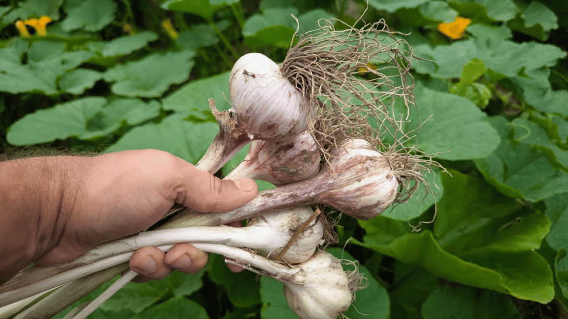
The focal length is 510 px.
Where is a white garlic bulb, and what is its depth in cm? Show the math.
Pixel: (279, 160)
Edges: (225, 177), (319, 154)
Size in the image = sqrt((319 - 225)^2 + (177 - 154)^2) = 97 px
Real size ≈ 6.5 cm
Distance = focal length * real size / size in the image = 510 * 6.5 / 97 = 34.2 cm
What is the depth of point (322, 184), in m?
0.334
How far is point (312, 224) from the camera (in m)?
0.340
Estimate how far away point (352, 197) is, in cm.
32.7
